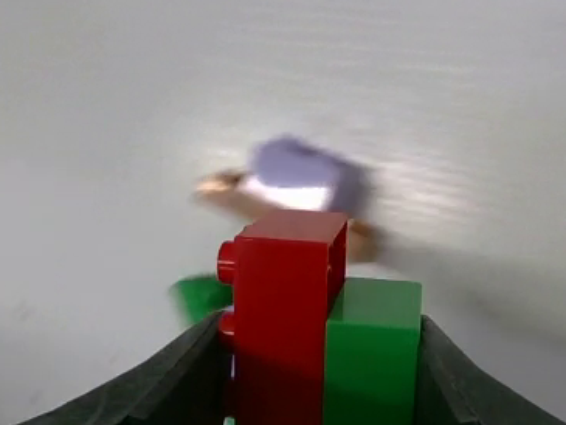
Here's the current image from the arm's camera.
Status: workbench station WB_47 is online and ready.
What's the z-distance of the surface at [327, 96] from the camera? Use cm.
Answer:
About 23.7 centimetres
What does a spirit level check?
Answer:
It checks whether a surface is level or upright.
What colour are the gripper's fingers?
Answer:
Black
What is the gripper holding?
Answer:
It is holding a red brick and a green brick side by side.
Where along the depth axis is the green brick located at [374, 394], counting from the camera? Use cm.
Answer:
About 12.0 centimetres
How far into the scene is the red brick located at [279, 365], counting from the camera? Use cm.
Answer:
About 12.6 centimetres
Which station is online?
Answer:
WB_47
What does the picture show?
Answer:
A close-up of black gripper fingers around toy bricks, with blurry objects on a pale surface behind them.
